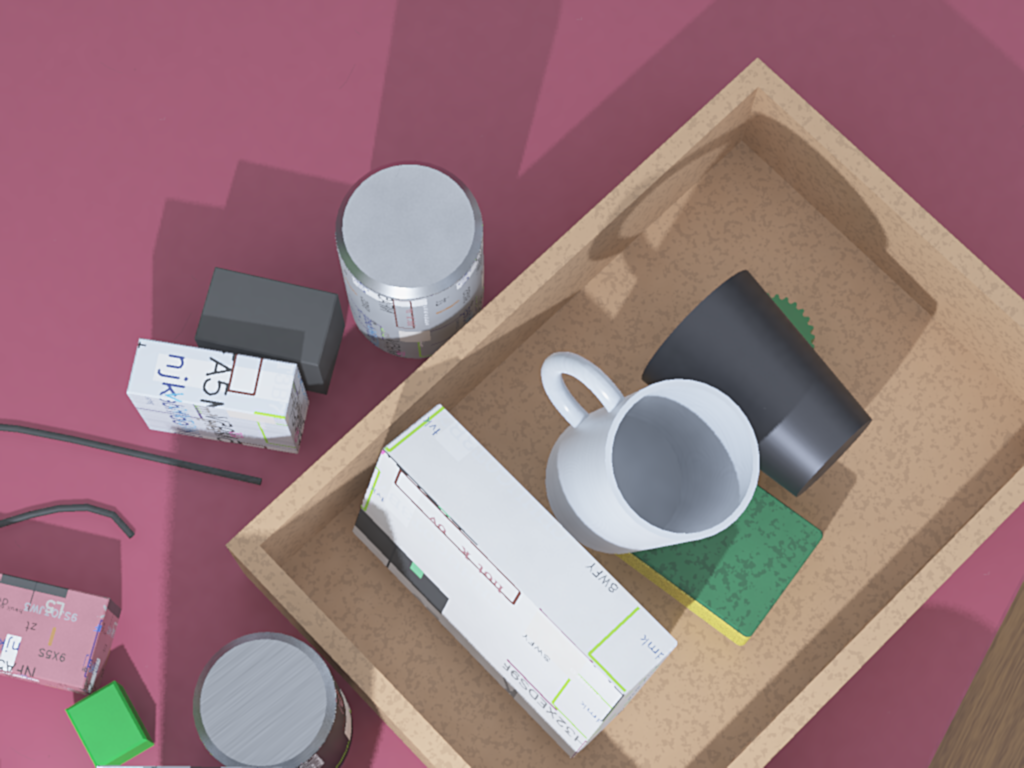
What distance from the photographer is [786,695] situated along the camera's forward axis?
1.02 m

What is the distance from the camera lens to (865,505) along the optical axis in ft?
3.45

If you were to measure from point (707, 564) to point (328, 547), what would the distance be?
201 mm

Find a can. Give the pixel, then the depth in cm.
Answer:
[271, 706], 90.2 cm

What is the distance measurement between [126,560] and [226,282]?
6.21 inches

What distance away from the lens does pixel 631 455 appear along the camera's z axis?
100.9 centimetres

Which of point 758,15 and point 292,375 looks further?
point 758,15

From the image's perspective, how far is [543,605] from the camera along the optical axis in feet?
3.05

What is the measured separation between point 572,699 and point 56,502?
0.30 m

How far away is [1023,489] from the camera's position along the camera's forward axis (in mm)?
982

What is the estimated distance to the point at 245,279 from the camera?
1.03 meters

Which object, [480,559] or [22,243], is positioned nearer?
[480,559]

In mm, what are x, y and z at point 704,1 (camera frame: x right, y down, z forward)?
(112, -222, 1139)

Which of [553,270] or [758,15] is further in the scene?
[758,15]

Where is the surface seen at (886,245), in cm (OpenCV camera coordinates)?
(20.3, -7.5, 106.2)

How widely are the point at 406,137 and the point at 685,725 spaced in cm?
36.3

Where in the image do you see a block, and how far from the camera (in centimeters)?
[109, 726], 99.4 centimeters

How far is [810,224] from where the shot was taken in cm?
109.7

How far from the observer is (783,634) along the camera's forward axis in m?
1.03
